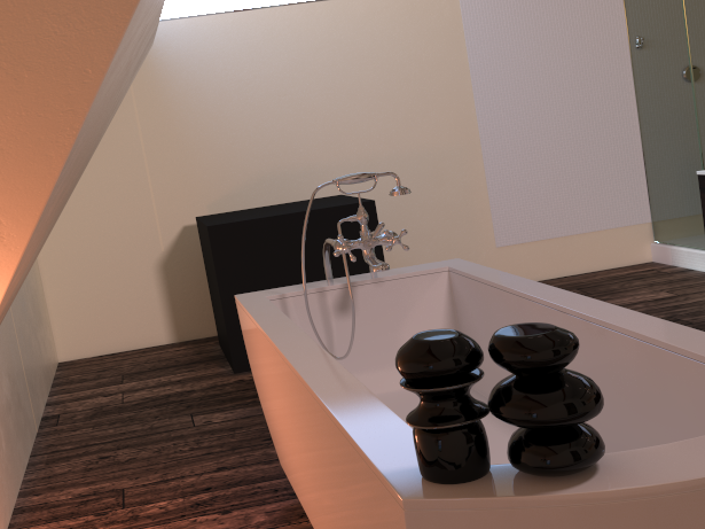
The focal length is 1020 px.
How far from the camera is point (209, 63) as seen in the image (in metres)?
6.03

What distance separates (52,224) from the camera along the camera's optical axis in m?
3.25

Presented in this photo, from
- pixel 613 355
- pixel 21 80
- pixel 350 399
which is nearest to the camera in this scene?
pixel 21 80

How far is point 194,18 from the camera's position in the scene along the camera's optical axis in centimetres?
599

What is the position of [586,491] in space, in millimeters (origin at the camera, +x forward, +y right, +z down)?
(1359, 304, 297)

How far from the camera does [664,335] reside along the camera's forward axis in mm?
2120

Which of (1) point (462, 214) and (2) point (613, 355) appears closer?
(2) point (613, 355)

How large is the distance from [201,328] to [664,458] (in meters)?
4.95

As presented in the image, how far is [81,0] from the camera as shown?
1.59m

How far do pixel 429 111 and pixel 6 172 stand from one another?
15.0 ft

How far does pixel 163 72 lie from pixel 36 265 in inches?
53.8

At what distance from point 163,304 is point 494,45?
2617mm

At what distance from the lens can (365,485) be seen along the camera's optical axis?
66.0 inches

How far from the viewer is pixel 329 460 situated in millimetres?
2018

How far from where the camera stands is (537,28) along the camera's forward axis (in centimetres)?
647

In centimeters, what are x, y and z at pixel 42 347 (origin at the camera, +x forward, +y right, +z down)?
(538, -167, 45)

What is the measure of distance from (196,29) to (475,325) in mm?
3447

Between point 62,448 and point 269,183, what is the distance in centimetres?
245

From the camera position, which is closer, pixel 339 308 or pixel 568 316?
pixel 568 316

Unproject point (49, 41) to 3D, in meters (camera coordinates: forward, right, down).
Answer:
(1.67, -0.51, -0.37)

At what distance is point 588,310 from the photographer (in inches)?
96.6

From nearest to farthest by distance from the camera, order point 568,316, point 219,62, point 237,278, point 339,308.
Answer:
point 568,316 → point 339,308 → point 237,278 → point 219,62

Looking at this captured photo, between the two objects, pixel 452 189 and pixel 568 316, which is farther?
pixel 452 189
